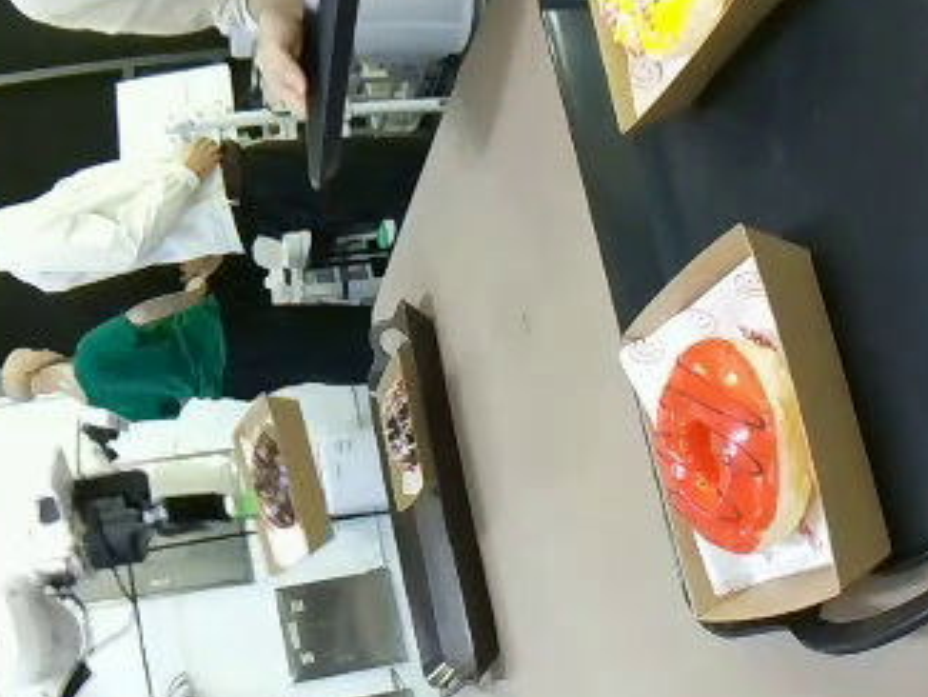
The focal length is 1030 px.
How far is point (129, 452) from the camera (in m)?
4.424
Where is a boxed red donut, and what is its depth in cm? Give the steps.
Location: (729, 358)
Endpoints: (700, 255), (800, 610)
Span in the image = √((800 − 700)² + (610 − 255)²) = 369 px
True span ≈ 14.9 cm
Depth = focal length × true span / span in the image = 1030 × 14.9 / 369 = 41.6 cm
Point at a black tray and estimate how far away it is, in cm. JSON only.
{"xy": [860, 129], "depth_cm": 35.5}
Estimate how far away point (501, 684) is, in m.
0.968
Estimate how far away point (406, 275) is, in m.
1.097
